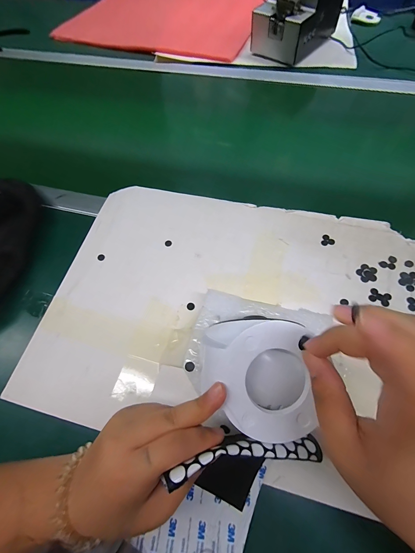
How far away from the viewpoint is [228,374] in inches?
7.34

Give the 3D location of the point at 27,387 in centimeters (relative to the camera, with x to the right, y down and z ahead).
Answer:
(-21.6, 13.4, 30.7)

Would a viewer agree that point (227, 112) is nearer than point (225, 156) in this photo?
Yes

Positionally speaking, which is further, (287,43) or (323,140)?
(323,140)

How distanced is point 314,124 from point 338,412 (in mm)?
1213

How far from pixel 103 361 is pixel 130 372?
0.038 meters

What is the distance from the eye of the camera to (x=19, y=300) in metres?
0.361

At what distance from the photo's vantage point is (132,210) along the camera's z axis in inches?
16.19

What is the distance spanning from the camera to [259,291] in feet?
1.168

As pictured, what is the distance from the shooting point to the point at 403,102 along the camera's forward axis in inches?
36.90

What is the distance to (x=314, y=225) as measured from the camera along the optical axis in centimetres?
38.0

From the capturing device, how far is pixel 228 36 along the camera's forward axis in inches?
29.23

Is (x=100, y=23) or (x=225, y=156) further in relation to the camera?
(x=225, y=156)

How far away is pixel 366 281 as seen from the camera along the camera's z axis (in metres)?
0.342

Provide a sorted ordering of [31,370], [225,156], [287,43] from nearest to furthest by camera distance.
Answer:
[31,370]
[287,43]
[225,156]

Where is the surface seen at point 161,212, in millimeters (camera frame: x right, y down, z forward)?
(-74, -102, 410)

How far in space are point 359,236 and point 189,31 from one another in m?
0.826

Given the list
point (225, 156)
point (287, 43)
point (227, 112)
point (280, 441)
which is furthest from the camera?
point (225, 156)

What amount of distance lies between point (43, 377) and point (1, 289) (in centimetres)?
14.1

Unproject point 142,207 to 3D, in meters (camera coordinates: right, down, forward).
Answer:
(-0.105, -0.113, 0.413)

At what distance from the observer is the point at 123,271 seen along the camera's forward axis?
0.371 m

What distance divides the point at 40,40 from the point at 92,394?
1.026m

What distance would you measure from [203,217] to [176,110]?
917 mm
